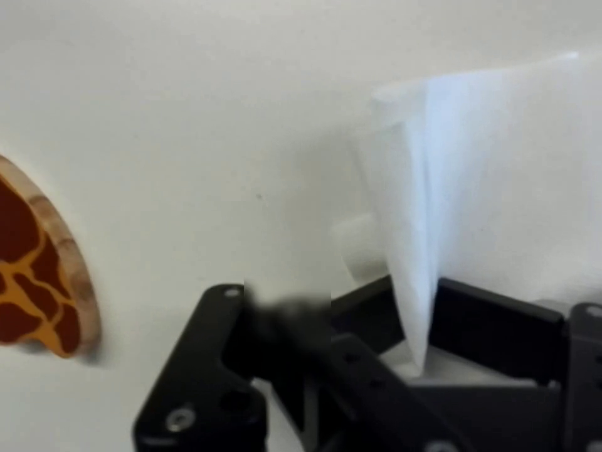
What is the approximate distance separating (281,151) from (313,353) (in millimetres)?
75

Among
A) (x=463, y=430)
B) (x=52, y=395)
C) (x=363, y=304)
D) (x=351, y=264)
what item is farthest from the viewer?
(x=52, y=395)

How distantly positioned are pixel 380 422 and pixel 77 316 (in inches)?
4.82

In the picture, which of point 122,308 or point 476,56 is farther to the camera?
point 122,308

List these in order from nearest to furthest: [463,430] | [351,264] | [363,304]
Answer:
1. [463,430]
2. [363,304]
3. [351,264]

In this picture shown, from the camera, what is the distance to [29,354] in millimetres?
180

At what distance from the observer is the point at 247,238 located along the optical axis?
16.0 cm

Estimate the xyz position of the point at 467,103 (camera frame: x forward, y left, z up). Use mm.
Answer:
(141, -52, 38)

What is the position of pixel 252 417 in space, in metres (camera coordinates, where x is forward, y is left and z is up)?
(0.086, 0.009, -0.036)

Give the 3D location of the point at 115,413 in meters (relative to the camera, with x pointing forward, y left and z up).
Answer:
(0.173, 0.068, -0.069)

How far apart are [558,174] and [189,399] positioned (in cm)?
12.4

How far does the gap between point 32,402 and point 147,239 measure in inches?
3.12

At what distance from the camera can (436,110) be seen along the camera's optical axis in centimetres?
14.1

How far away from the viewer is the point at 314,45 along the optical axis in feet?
0.50

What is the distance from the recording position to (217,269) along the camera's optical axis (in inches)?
6.41

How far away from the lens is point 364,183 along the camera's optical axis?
0.494 ft

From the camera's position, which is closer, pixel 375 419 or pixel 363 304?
pixel 375 419

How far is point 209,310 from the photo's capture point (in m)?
0.12

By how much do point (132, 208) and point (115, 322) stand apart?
0.139ft

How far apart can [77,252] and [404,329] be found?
0.13 meters

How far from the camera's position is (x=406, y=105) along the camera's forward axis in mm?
142

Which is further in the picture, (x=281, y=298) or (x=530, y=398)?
(x=281, y=298)

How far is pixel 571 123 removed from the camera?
0.14 meters
